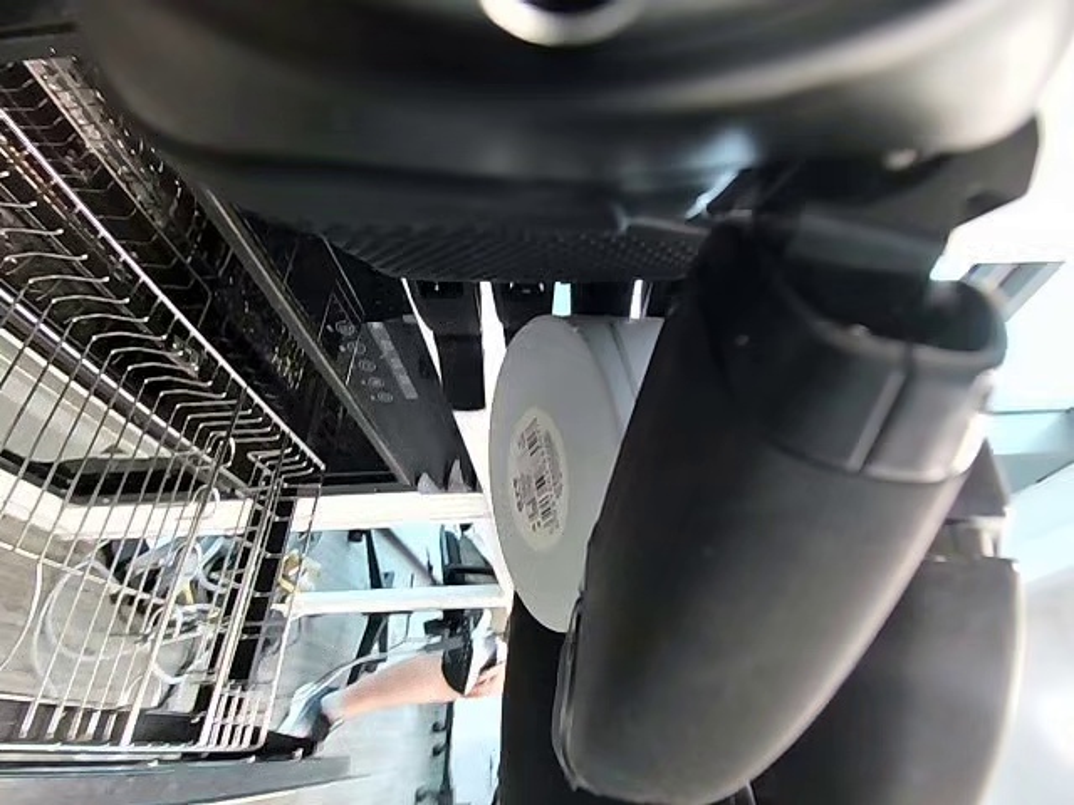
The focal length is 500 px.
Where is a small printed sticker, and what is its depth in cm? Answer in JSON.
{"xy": [534, 457], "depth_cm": 10.9}
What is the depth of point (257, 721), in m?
0.525
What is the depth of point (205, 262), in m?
0.403
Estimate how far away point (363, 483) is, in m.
0.708
